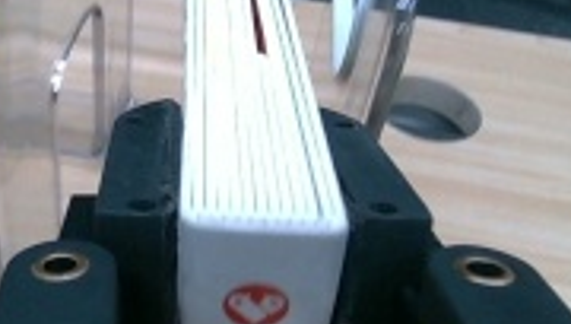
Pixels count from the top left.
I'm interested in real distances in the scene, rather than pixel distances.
[request] How far off is point x=509, y=106 from point x=559, y=122? Use a full sentence.
[reply] Point x=559, y=122 and point x=509, y=106 sit about 0.9 in from each other.
[request] Need depth of point x=112, y=306 from the camera. Use a full sentence.
[reply] Relative to the camera, point x=112, y=306 sits at a depth of 2.6 in.
[request] At what distance from the camera does point x=229, y=249 appear? Use a full sentence.
[reply] Along the camera's viewing axis, point x=229, y=249 is 2.9 in out.
